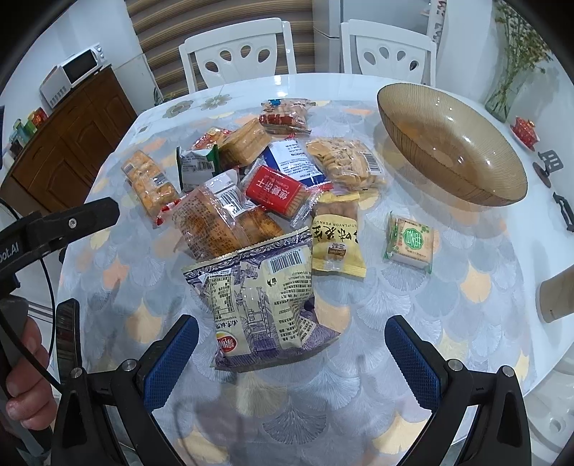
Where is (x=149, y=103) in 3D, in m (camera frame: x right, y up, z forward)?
(-1.153, 1.245, 1.246)

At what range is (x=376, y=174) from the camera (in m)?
0.219

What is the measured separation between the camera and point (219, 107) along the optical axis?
1.282 feet

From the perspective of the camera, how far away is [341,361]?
174 millimetres

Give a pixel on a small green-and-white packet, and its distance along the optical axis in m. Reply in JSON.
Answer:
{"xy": [410, 242], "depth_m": 0.197}

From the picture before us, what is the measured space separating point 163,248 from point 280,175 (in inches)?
6.40

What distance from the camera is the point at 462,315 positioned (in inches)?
6.90

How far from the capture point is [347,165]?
223 mm

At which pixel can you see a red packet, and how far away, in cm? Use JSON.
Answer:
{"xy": [277, 191], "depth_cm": 21.1}

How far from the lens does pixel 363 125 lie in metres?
0.299

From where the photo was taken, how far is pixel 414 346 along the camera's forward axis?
0.075 m

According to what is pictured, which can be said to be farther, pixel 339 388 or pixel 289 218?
pixel 289 218

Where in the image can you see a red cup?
(525, 129)

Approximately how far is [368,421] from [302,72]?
6.135ft

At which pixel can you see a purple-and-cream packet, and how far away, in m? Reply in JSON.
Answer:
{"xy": [258, 301], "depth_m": 0.151}

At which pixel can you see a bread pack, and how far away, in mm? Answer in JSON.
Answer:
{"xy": [214, 224], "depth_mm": 177}

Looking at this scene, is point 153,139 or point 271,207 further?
point 153,139

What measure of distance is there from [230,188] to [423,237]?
198mm

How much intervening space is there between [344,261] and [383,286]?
0.048 m

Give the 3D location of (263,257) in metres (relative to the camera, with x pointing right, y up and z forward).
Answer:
(-0.020, -0.004, 0.177)

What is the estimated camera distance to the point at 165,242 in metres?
0.241

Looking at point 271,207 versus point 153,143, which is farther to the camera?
point 153,143

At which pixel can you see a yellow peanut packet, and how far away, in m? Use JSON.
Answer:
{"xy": [335, 236], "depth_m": 0.195}
